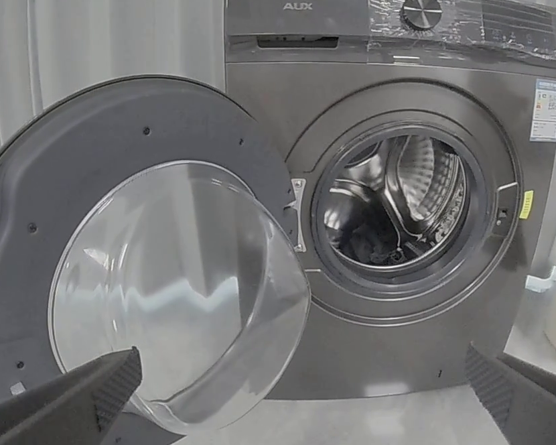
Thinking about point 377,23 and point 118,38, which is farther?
point 118,38

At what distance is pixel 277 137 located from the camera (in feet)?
1.739

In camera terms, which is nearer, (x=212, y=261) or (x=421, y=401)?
(x=212, y=261)

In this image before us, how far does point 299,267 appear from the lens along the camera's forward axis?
42.2cm

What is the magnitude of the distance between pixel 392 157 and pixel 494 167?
0.303m

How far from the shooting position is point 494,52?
45.3 cm

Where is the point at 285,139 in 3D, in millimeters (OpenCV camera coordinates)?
(10, -129, 532)

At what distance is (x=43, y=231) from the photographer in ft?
0.823

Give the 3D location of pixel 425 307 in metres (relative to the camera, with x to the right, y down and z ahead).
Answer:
(0.293, 0.177, 0.661)

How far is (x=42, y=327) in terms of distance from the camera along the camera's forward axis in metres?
0.266

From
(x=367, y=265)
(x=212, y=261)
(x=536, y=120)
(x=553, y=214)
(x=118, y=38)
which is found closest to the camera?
(x=212, y=261)

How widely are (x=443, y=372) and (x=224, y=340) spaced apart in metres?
0.554

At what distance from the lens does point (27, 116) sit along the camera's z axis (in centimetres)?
90.6

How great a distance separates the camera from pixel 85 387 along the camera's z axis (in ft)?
0.263

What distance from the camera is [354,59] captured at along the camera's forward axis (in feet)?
1.551

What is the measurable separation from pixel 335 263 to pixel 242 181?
27.5cm

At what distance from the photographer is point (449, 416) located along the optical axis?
2.276ft

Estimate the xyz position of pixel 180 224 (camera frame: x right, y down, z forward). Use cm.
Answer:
(-10.1, 0.3, 35.6)

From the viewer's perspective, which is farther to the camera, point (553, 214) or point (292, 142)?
point (553, 214)

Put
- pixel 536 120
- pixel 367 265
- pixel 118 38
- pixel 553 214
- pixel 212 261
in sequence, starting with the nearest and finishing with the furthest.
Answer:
pixel 212 261 < pixel 536 120 < pixel 367 265 < pixel 118 38 < pixel 553 214

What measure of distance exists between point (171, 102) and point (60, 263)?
177 millimetres

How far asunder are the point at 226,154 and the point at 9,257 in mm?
244

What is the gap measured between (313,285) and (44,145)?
50.8 centimetres
